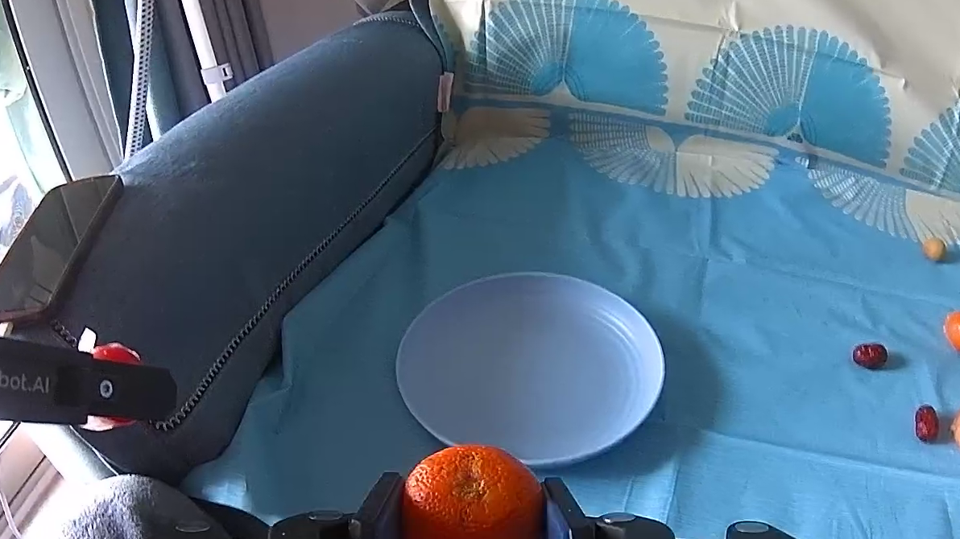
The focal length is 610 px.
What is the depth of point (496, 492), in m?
0.127
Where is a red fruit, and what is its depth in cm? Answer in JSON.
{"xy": [924, 421], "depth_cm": 36.9}
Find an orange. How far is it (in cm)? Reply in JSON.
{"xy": [472, 505], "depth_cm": 12.4}
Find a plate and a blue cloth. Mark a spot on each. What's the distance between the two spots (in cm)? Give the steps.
Plate: at (544, 367), depth: about 46.2 cm
Blue cloth: at (759, 291), depth: about 51.2 cm
Gap across the image: about 22.0 cm
Depth gap = 51.2 - 46.2 = 5.0 cm
Straight-line distance = sqrt(gap across the image^2 + depth gap^2) = sqrt(22.0^2 + 5.0^2) = 22.6 cm
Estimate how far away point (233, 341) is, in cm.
44.6
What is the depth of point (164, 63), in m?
0.814
